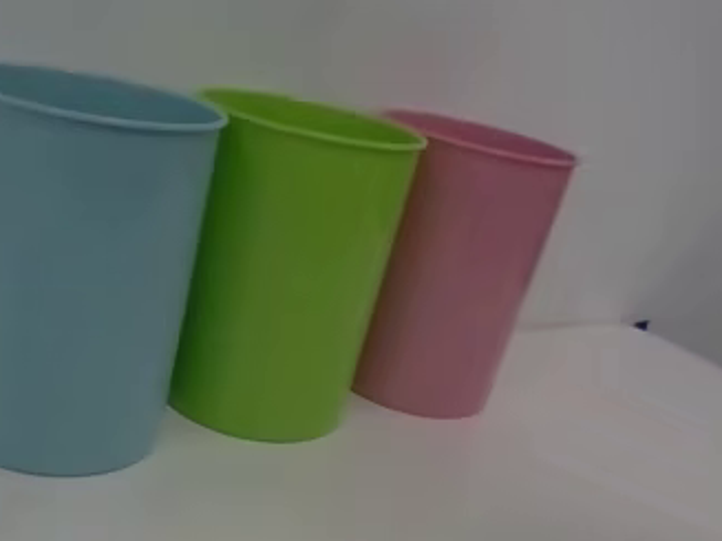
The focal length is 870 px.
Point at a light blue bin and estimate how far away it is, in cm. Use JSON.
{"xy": [71, 244], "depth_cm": 47.7}
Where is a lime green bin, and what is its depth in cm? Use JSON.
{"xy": [299, 230], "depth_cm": 56.7}
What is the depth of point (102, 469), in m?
0.556
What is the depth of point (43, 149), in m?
0.452
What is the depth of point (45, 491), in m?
0.528
